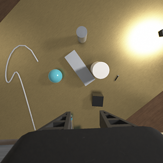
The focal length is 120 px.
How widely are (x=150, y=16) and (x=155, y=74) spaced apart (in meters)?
0.180

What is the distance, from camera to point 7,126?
43.1 cm

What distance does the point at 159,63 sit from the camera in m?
0.384

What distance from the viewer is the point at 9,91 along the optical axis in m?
0.408

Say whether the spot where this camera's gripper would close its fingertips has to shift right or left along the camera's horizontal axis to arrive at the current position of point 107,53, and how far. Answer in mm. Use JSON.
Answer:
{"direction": "right", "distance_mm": 80}

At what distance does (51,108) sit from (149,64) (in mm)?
356

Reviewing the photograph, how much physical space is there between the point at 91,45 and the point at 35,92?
243mm

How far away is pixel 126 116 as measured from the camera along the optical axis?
41.7cm

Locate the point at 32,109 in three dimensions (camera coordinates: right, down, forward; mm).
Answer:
(-172, 97, 418)

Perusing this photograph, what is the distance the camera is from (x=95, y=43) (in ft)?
1.233

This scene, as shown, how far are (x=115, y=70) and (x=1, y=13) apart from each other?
50.76 inches

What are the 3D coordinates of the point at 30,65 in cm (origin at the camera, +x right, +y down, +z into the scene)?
(-16.8, -5.1, 39.2)

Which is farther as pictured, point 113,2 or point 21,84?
point 21,84

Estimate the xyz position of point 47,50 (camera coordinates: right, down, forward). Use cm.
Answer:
(-10.9, -9.9, 38.2)

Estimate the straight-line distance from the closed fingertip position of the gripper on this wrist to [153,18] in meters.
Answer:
0.396

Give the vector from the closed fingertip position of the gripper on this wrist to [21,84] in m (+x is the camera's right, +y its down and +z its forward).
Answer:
(-0.207, -0.025, 0.287)

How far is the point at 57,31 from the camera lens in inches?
14.63

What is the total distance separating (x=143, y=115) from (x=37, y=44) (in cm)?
130.2

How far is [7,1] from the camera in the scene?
1.108 m

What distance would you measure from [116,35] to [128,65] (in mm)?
102

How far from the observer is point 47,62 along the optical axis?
0.389 meters

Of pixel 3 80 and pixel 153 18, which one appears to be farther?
pixel 3 80

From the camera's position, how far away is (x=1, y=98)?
0.413 metres
